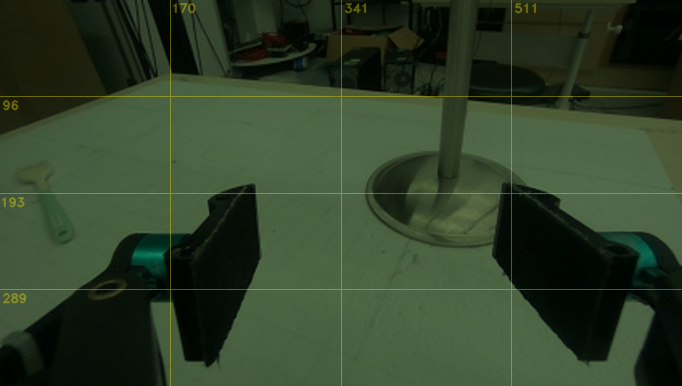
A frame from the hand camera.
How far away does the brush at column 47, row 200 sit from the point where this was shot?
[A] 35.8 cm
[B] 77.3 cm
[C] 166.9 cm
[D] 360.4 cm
[A]
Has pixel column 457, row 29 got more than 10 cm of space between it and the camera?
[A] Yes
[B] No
[A]
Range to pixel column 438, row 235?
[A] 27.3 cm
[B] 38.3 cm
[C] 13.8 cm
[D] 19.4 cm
[A]
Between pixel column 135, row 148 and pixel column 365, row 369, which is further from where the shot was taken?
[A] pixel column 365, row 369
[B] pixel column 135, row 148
[B]
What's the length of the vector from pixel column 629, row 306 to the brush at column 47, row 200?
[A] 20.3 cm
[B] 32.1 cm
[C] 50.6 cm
[C]
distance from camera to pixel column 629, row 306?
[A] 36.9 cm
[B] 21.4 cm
[B]
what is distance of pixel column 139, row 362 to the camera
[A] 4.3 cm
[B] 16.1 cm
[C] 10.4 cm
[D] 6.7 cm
[A]
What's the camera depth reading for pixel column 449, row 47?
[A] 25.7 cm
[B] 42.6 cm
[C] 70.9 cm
[A]
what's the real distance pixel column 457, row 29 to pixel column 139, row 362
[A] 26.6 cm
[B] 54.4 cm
[A]
